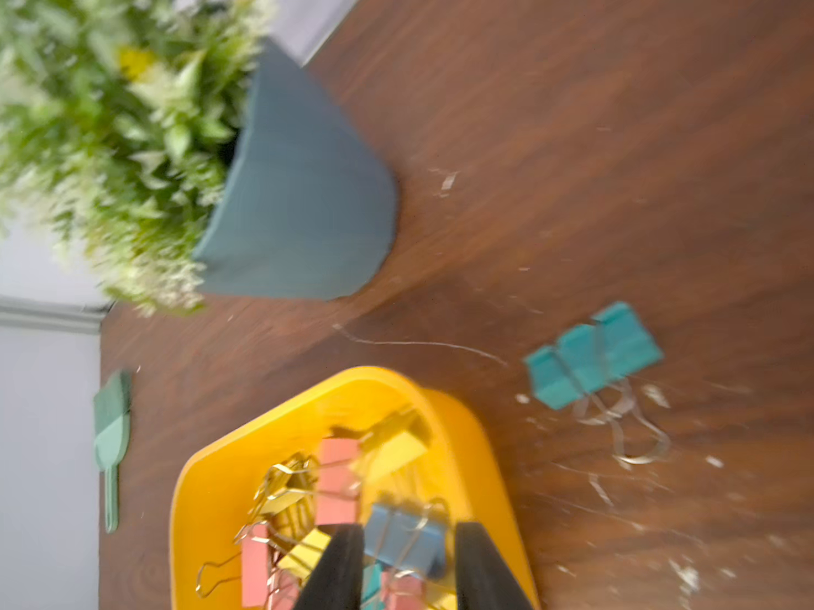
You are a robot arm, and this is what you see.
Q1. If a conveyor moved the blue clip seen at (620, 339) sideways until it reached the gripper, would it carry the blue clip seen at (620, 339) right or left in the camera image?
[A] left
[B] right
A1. [A] left

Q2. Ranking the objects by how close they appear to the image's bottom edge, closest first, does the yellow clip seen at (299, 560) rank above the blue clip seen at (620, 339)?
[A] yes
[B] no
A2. [A] yes

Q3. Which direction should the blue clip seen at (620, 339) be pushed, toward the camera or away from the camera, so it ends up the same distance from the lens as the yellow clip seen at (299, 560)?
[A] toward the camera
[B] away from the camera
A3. [B] away from the camera

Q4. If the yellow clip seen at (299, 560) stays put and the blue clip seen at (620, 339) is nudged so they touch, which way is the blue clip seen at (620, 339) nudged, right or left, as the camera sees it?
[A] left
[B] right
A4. [A] left

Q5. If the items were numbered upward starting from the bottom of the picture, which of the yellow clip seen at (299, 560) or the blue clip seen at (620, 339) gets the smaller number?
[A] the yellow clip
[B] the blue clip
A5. [A] the yellow clip

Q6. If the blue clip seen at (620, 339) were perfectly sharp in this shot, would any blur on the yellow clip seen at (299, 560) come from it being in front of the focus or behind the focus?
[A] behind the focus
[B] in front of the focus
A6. [A] behind the focus

